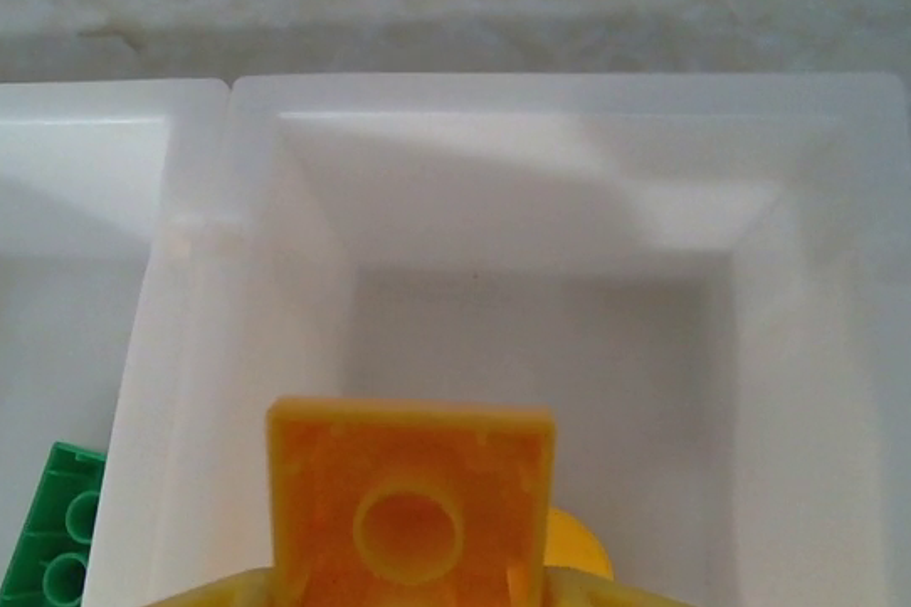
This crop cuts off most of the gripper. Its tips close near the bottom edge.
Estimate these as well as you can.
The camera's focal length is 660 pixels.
Gripper needs to face the green lego at (39, 601). What's the shift across and up/down? Give it in cm.
Answer: left by 9.3cm / down by 5.6cm
Determine if the end effector, advanced 3cm along its pointing direction, would still be short of the green lego at (39, 601). Write 1 for yes and 0 for no.
Answer: 1
